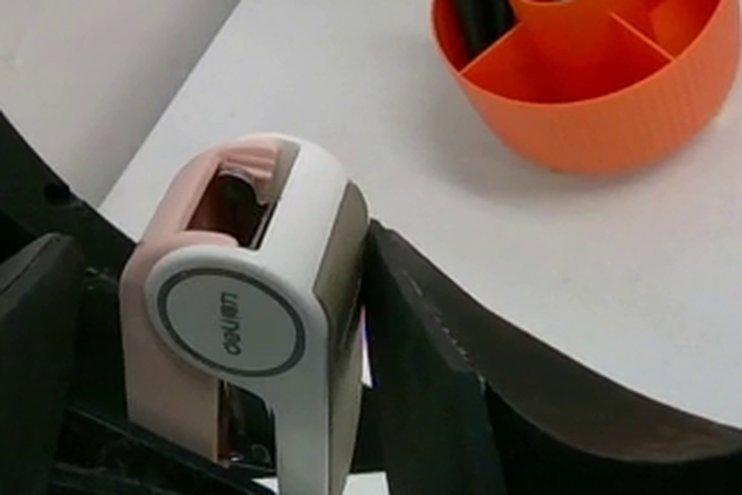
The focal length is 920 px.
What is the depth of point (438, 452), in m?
0.089
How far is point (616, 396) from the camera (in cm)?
8.0
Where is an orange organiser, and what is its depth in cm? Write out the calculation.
Location: (606, 114)
Endpoints: (437, 42), (738, 16)
Apparent size = √((738 - 437)² + (42 - 16)²) = 302 px
Physical size ≈ 14.6 cm
Distance = focal length · physical size / apparent size = 920 · 14.6 / 302 = 44.5 cm
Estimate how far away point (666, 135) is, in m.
0.458
